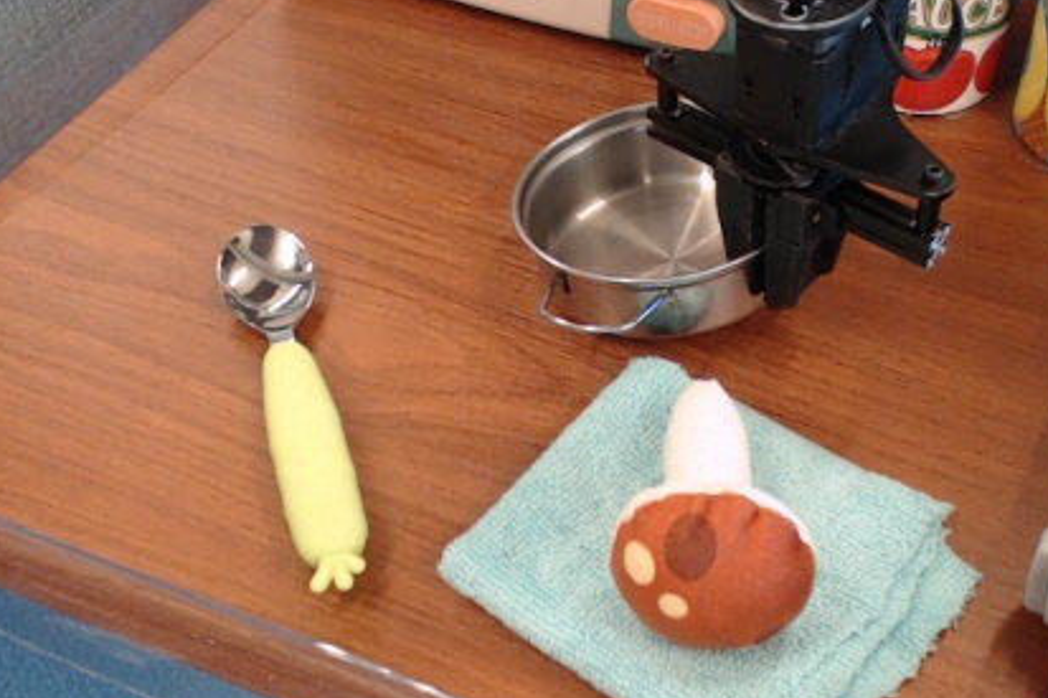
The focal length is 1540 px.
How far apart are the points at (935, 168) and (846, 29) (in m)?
0.049
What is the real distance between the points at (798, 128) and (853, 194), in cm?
3.0
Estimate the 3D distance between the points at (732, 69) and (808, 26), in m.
0.062
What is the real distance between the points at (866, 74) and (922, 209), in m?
0.042
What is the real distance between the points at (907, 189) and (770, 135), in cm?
4.2
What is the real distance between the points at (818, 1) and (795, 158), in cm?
6.7
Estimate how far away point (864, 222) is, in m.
0.443
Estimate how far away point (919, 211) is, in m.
0.428
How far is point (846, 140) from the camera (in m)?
0.432
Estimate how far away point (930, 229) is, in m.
0.433
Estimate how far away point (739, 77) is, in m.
0.430
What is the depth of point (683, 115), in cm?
47.1
